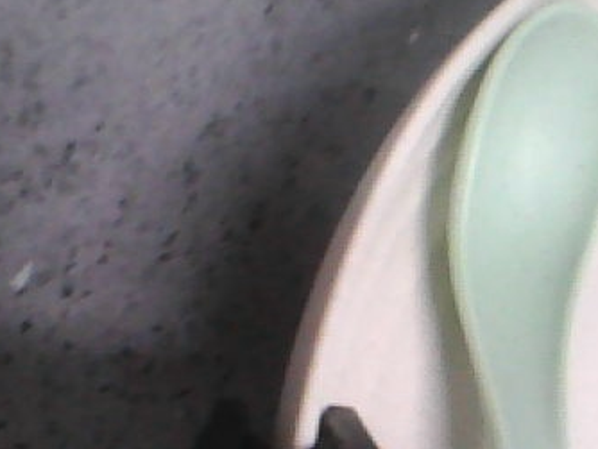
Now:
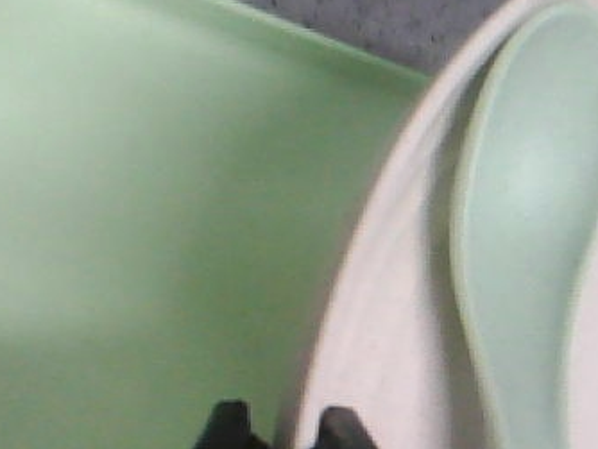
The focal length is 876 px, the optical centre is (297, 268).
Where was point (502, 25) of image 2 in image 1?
moved
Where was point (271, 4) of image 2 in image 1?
out of view
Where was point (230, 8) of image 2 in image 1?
out of view
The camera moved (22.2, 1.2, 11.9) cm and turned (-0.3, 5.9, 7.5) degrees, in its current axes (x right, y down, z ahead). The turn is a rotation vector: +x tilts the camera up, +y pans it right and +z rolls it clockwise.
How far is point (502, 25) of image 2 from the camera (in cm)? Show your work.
In image 1: it moved, so can't triangulate
Estimated depth: about 15.3 cm
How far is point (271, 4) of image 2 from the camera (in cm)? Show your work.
In image 1: out of view, so can't triangulate
Estimated depth: about 27.0 cm
